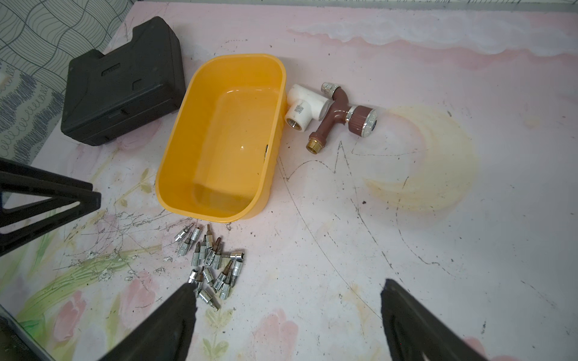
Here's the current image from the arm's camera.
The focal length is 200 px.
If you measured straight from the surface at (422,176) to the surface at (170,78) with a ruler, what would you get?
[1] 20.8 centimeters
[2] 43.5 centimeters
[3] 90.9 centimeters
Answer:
2
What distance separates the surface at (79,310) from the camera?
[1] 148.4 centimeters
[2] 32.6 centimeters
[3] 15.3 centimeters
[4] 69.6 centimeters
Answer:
2
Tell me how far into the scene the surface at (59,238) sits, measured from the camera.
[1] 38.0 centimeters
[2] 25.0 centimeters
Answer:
1
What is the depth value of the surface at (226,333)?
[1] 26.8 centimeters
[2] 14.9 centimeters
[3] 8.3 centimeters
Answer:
1
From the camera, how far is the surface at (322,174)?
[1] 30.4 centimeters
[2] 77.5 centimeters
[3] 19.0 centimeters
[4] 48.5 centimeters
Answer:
1
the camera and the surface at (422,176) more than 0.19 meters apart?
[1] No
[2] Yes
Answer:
2
